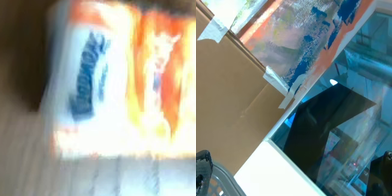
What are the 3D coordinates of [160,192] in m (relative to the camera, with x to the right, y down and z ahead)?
(0.031, 0.047, 0.190)

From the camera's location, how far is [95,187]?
0.181 m

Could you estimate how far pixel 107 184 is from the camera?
0.182 meters

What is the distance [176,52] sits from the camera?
0.149 meters

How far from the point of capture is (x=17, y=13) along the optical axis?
16.4 cm

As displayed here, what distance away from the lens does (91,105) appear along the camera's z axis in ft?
0.458

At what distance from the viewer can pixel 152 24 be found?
0.146m

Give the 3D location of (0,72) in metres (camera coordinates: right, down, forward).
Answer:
(-0.041, -0.010, 0.164)

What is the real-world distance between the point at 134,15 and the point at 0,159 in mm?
83

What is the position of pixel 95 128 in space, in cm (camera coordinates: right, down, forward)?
(-0.1, 1.1, 14.1)

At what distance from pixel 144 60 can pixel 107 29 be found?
1.8 cm

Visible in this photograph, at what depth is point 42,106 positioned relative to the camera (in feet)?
0.560

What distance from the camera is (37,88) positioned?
0.555 ft

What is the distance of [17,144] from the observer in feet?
0.556
